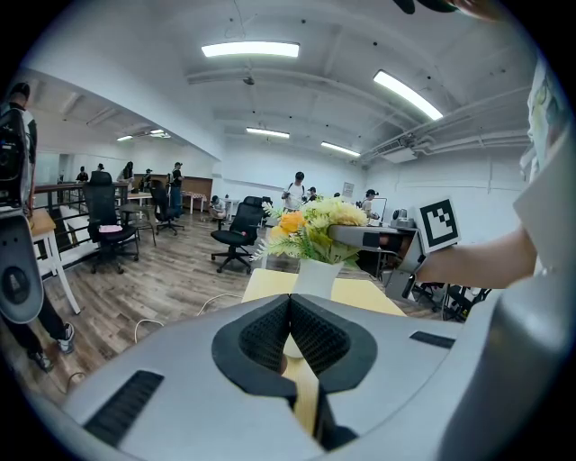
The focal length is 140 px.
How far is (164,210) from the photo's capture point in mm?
2322

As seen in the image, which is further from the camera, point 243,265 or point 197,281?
point 243,265

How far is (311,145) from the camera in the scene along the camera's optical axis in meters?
5.016

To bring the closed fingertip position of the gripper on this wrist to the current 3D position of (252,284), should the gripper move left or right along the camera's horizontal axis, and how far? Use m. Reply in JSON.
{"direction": "left", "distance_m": 0.160}

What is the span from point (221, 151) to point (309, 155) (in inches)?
144.94

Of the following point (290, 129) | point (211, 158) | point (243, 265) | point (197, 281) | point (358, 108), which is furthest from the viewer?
point (211, 158)

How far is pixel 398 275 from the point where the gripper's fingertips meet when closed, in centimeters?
16.0

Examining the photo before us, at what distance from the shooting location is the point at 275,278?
24.02 inches

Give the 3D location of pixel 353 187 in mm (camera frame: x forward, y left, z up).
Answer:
(5695, -2922, 1833)

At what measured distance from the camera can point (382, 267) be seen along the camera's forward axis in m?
0.185

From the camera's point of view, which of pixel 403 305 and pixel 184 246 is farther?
pixel 184 246

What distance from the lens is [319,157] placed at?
5394 mm

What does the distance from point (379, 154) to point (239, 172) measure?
5.340 metres

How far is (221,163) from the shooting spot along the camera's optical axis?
5.232 meters

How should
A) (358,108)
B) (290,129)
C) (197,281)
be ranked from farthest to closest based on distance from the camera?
(290,129) → (358,108) → (197,281)

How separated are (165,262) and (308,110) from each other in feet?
15.916

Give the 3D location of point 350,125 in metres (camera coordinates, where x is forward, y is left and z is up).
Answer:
(3.385, -1.899, 3.155)

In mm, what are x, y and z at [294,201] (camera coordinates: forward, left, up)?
(2882, -130, 579)

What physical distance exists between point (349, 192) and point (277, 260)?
4.873m

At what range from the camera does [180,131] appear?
2.413 meters

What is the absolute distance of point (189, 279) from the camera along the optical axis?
1487 mm

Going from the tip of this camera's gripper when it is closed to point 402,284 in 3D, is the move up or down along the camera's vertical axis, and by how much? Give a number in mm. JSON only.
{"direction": "down", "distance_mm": 30}

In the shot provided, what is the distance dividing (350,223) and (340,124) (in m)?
4.823

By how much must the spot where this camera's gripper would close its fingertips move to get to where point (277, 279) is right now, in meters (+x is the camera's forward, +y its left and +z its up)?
(0.495, 0.059, -0.185)

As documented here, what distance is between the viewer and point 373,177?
5.110 m

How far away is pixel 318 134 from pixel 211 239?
4.829 meters

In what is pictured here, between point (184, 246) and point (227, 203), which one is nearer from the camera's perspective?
point (184, 246)
